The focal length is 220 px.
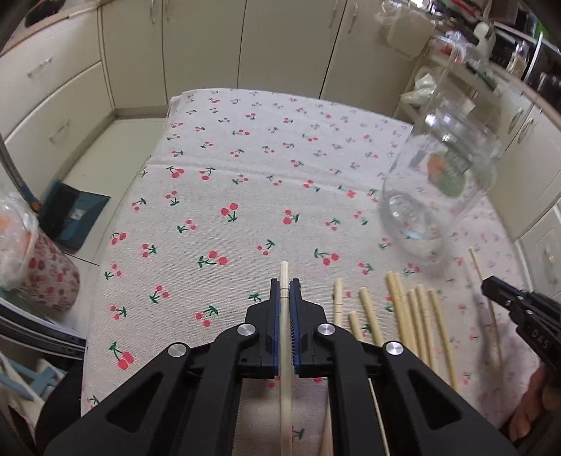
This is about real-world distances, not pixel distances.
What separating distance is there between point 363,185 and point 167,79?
1073 millimetres

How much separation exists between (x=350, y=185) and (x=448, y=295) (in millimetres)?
146

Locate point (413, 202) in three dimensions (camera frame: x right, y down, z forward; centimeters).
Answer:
(11.3, -2.2, 16.4)

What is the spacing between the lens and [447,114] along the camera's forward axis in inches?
4.29

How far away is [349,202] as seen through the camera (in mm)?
197

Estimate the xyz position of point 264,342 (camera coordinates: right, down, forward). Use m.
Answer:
(-0.006, 0.040, 0.072)

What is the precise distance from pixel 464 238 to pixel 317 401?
0.789 feet

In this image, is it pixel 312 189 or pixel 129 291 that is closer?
pixel 129 291

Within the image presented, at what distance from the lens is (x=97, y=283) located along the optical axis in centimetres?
11.3

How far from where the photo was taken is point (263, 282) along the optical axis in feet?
0.46

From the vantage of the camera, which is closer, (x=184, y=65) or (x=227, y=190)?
(x=227, y=190)

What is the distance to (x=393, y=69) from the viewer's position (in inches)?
25.92

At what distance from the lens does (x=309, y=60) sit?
2.363 feet

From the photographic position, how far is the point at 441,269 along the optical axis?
171 mm

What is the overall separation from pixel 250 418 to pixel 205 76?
110.7 cm

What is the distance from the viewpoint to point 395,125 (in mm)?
320

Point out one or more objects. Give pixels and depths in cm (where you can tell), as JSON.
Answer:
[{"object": "clear glass jar", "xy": [438, 190]}, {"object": "cherry-print cloth", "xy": [246, 197], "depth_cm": 17.8}]

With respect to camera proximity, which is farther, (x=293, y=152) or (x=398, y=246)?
(x=293, y=152)
